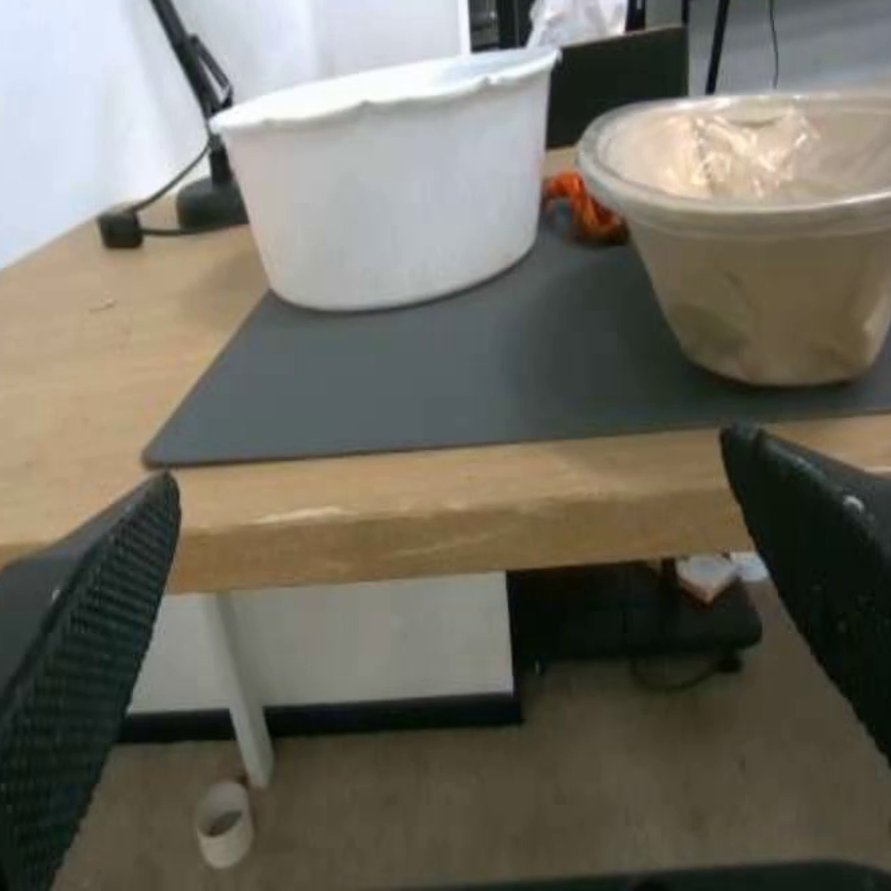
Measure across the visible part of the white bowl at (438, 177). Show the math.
Physical size ≈ 17.7 cm
Opposite edges: (249, 215), (542, 157)
Size in the image = √((542 - 249)² + (215 - 157)²) = 299 px
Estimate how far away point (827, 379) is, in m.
0.236
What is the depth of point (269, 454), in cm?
26.7
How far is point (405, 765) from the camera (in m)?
1.081
